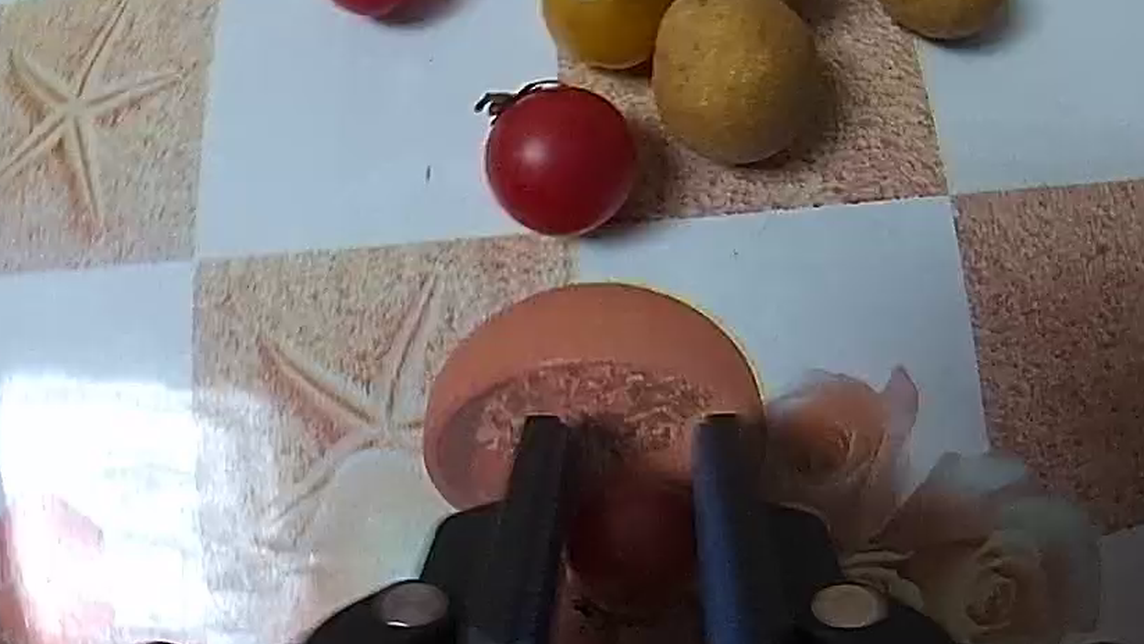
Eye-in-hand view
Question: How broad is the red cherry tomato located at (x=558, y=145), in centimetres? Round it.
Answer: approx. 2 centimetres

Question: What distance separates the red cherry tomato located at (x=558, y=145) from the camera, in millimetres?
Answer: approx. 123 millimetres

